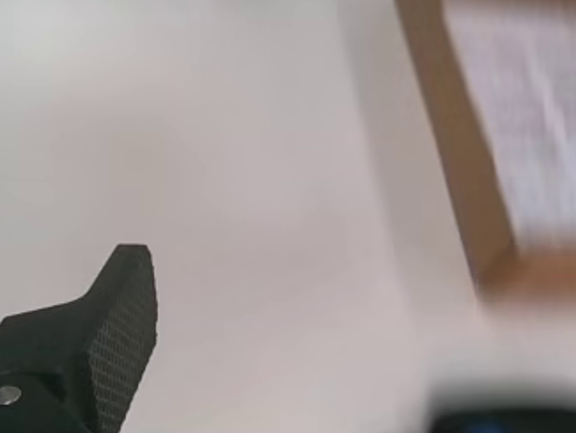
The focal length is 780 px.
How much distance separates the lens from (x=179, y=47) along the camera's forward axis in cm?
45.4

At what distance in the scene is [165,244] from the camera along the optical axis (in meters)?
0.389

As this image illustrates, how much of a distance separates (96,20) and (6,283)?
16.8cm

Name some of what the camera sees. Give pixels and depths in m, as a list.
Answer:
- box [447,126]: 0.436 m

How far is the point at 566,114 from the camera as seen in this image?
1.522ft

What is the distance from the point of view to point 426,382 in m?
0.367

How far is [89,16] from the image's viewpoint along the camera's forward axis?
45.5cm

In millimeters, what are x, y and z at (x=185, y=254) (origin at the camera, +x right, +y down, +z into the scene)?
(-50, 19, 387)

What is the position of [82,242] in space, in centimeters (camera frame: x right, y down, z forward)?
(-9.8, 1.3, 38.3)

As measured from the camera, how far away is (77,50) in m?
0.443

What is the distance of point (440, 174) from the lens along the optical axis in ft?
1.418

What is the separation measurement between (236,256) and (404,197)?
0.324 ft

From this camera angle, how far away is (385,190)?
1.372 feet

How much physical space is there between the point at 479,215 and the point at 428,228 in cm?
2.9

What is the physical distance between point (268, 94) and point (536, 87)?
16.9 centimetres
